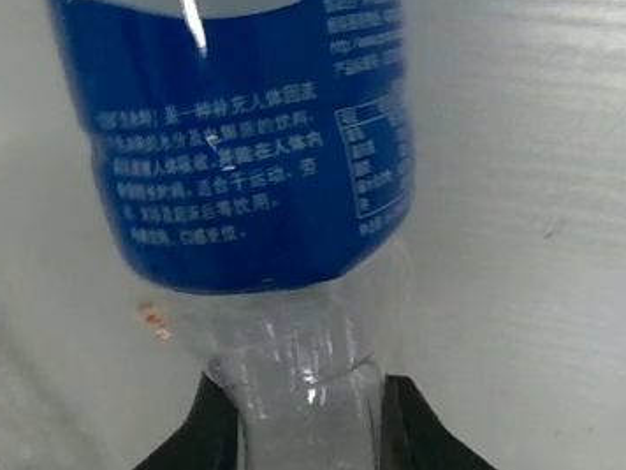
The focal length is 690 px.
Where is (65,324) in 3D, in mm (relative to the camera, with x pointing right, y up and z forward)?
(-69, -25, 193)

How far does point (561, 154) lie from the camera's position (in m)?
0.157

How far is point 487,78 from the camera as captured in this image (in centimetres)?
15.5

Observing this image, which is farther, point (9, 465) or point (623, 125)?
point (9, 465)

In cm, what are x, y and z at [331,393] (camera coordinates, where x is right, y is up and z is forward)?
(0.4, -3.0, 13.1)

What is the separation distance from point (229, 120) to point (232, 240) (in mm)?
19

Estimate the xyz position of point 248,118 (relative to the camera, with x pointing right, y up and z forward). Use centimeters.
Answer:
(-1.0, 1.7, 10.5)

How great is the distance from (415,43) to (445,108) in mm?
16

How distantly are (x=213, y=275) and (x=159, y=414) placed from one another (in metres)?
0.101

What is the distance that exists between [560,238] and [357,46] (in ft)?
0.265

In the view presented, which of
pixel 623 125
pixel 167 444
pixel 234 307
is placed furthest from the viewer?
pixel 623 125

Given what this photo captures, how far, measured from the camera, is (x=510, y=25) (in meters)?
0.151

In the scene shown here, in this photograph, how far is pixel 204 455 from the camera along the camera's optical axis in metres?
0.094

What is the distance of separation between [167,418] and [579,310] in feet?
0.382

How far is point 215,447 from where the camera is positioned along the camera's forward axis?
9.7cm

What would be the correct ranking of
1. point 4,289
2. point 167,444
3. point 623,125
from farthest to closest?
point 4,289 → point 623,125 → point 167,444

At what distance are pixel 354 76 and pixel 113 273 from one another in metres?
0.103

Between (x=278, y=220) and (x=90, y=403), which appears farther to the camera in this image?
(x=90, y=403)

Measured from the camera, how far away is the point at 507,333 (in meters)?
0.172

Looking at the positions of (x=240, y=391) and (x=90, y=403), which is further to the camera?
(x=90, y=403)

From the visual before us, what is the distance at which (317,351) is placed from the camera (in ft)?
0.424

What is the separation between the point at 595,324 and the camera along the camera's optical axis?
0.548 feet

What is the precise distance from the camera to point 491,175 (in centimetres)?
16.1
